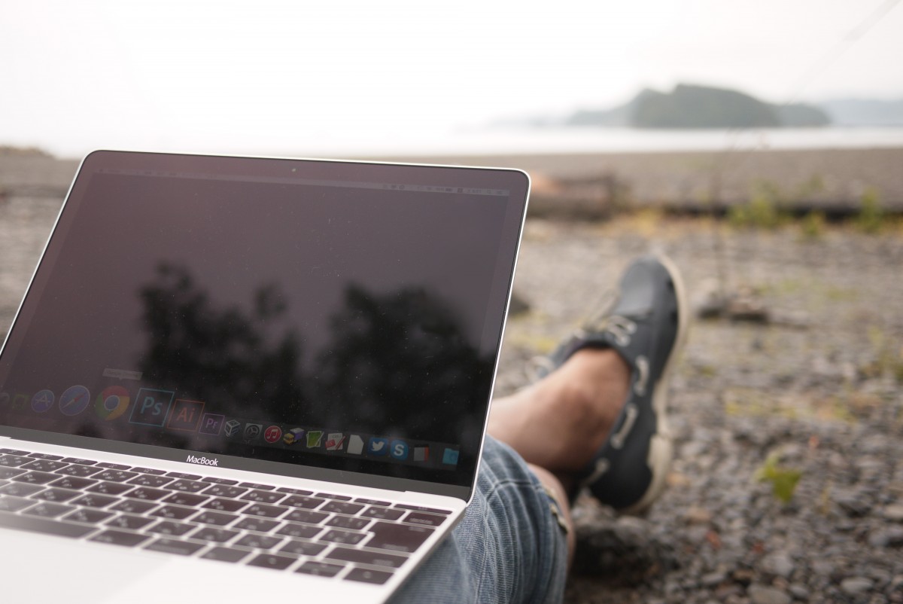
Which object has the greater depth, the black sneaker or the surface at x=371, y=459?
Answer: The black sneaker.
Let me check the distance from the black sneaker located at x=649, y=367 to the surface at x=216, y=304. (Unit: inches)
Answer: Approximately 19.3 inches.
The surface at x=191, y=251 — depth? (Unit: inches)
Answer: Approximately 23.8 inches.
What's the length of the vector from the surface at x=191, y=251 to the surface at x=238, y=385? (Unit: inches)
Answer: Approximately 4.1 inches.
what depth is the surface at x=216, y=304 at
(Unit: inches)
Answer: Approximately 23.3 inches.
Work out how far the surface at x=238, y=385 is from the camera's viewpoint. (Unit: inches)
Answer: Approximately 22.6 inches.
